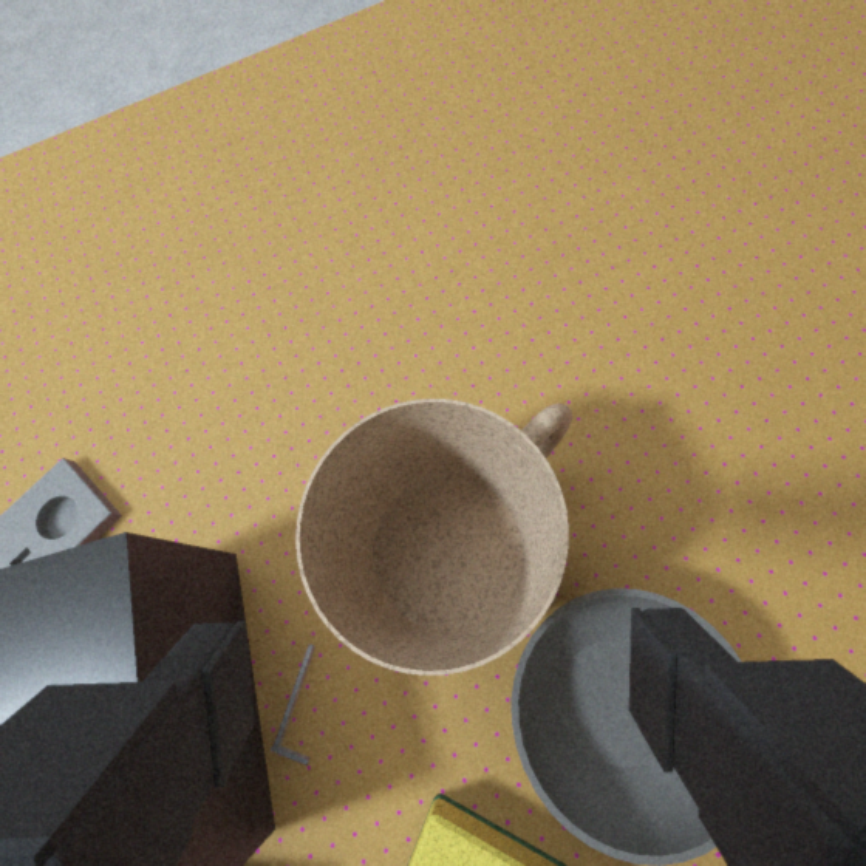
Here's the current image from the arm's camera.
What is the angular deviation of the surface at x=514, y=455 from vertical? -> about 3 degrees
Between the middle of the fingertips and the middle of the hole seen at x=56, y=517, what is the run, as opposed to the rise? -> about 240 millimeters
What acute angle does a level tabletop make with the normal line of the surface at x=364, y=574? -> about 9 degrees
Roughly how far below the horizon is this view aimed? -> about 71 degrees
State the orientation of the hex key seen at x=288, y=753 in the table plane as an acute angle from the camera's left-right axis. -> about 73 degrees
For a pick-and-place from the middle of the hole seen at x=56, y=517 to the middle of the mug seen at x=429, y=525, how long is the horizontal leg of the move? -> about 224 millimeters
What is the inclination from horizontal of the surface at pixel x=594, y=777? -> about 40 degrees
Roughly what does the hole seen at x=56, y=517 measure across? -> about 25 millimeters
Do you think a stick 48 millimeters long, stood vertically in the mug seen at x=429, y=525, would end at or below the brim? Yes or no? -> yes
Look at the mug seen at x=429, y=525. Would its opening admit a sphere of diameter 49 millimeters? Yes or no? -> yes
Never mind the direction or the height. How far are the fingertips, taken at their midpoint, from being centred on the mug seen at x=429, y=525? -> about 39 millimeters
